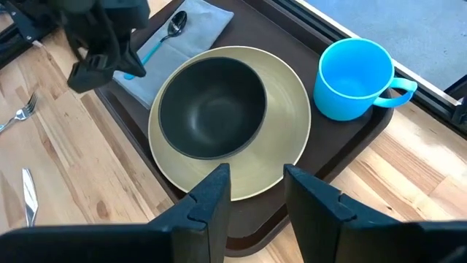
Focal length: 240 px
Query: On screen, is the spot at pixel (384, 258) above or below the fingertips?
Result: The spot at pixel (384, 258) appears below the fingertips in the picture.
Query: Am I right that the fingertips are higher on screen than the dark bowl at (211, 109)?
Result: No.
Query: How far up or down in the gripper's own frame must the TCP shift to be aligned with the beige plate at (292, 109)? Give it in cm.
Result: It's 4 cm down in the gripper's frame.
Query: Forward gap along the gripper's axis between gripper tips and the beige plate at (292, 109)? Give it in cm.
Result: About 26 cm, forward only.
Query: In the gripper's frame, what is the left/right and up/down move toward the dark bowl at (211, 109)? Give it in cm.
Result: Go 5 cm left and 4 cm down.
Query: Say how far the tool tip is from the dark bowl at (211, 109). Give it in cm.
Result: 28 cm.
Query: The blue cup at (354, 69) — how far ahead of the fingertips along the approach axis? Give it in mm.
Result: It's 254 mm.
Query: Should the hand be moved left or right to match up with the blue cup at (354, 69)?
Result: The answer is right.
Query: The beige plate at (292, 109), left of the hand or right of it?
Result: It's right for the beige plate at (292, 109).
